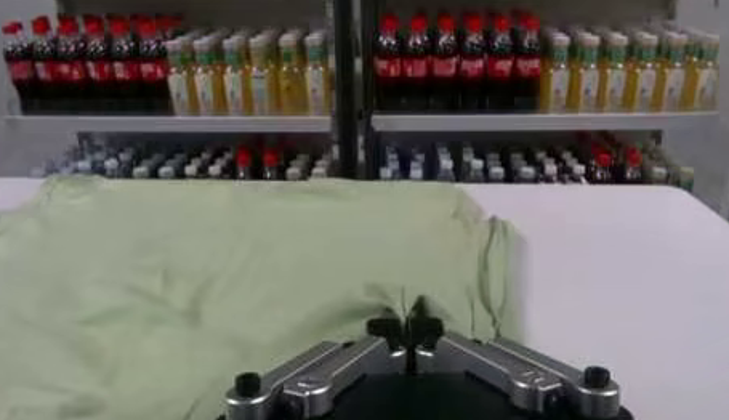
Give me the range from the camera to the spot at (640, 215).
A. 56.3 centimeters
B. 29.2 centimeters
A

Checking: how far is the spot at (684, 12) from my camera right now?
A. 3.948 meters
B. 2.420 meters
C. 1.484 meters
C

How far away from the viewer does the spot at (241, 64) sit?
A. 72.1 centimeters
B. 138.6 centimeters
B

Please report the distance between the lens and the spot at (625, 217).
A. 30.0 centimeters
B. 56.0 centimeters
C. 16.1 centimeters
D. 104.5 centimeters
B

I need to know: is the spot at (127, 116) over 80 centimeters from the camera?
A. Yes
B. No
A

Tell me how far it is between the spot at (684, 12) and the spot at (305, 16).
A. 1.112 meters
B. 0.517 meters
A

